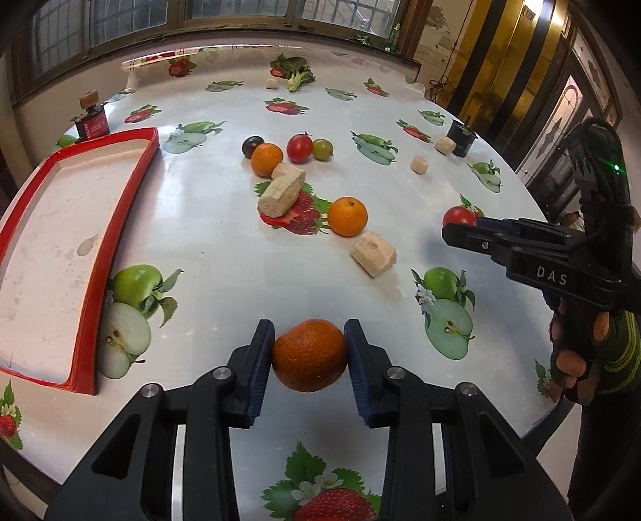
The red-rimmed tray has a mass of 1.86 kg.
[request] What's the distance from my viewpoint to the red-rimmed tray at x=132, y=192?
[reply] ~18.8 centimetres
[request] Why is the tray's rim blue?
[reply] It's red, not blue
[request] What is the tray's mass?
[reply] 1.86 kg
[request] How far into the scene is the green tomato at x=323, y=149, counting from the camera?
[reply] ~26.6 centimetres
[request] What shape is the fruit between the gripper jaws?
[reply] Round, like a ball
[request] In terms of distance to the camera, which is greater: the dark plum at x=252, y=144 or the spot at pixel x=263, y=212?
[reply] the dark plum at x=252, y=144
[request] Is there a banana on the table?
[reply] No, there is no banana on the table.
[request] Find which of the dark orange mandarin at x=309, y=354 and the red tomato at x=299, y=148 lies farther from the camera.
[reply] the red tomato
